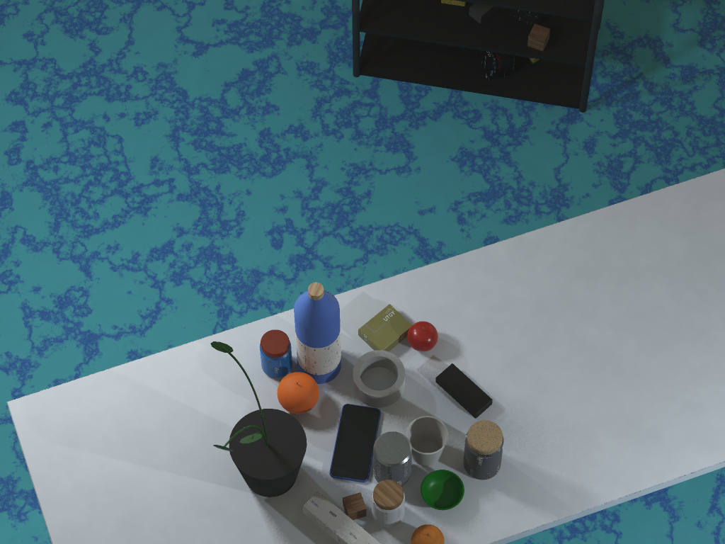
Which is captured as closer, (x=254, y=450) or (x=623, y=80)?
(x=254, y=450)

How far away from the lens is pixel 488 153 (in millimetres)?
5398

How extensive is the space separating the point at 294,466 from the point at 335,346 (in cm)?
26.7

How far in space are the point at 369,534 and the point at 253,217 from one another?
1.40 m

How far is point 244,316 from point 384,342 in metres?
0.93

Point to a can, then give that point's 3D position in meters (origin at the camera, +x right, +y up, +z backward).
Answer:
[392, 457], at (0.057, -0.354, -4.092)

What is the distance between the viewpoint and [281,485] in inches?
161.74

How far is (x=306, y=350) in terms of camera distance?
418.2 cm

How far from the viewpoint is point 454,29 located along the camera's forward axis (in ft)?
17.52

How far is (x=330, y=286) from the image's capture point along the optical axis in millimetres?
5212

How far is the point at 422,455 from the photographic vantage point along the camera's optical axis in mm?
4139

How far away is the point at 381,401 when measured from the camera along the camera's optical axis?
424.5 centimetres

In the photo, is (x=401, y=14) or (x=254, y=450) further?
(x=401, y=14)

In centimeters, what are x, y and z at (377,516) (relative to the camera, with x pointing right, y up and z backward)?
(2.8, -46.9, -411.1)

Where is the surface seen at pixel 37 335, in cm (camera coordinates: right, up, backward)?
(-77.9, -15.2, -514.9)

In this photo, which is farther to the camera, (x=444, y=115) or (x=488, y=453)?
(x=444, y=115)

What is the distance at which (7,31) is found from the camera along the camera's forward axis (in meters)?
5.59

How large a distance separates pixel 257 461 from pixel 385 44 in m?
1.78
